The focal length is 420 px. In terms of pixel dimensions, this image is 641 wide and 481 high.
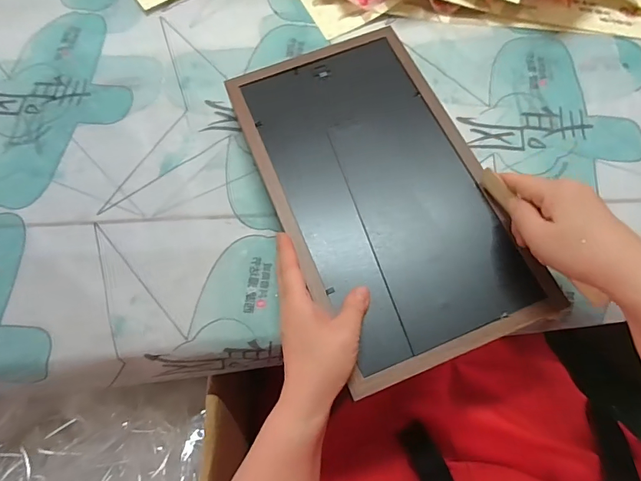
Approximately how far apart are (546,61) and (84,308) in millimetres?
590

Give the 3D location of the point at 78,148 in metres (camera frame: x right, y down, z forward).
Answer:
(-0.280, -0.107, 0.483)

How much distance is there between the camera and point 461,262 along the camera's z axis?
0.365 metres

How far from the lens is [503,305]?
0.353 metres

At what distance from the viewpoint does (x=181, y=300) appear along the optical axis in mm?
408

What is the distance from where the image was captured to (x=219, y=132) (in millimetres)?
483

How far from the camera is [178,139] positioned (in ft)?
1.572

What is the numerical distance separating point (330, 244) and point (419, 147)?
134mm

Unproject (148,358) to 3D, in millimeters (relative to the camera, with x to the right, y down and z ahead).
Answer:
(-164, 112, 396)

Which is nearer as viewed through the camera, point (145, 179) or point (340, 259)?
point (340, 259)

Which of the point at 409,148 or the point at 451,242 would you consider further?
the point at 409,148

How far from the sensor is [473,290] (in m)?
0.355

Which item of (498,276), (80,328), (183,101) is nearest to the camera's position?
(498,276)

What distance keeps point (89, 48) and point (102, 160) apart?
17.7 cm

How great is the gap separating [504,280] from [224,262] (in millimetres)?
265

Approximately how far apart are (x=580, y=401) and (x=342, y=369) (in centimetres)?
30.0

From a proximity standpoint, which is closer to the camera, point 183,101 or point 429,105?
point 429,105

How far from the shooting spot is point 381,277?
0.368m

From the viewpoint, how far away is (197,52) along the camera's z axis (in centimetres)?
52.4

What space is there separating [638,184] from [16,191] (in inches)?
26.58

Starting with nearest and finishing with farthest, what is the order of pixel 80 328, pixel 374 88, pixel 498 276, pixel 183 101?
pixel 498 276
pixel 80 328
pixel 374 88
pixel 183 101

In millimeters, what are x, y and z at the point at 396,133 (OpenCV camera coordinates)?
(77, -108, 420)

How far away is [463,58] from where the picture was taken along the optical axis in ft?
1.697
